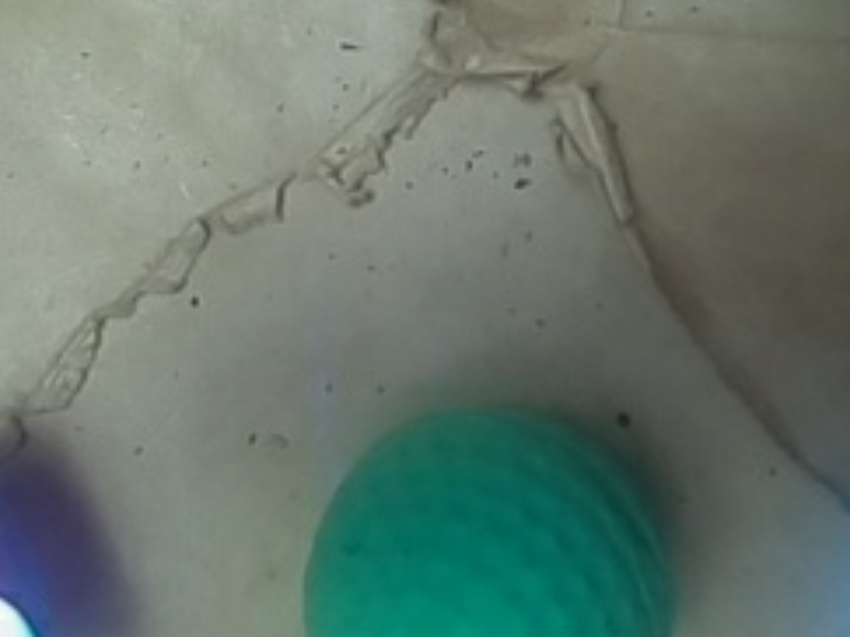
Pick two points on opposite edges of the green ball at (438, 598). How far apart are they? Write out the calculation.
Actual size: about 3.9 cm
Endpoints: (306, 598), (673, 598)
Apparent size = 673 - 306 = 367 px
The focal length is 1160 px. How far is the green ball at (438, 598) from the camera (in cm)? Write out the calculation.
Depth = focal length * actual size / apparent size = 1160 * 3.9 / 367 = 12.3 cm
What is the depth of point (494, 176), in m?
0.15
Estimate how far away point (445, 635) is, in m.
0.11
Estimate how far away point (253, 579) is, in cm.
15.0
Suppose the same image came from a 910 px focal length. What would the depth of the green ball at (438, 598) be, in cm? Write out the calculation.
Depth = focal length * actual size / apparent size = 910 * 3.9 / 367 = 9.7 cm
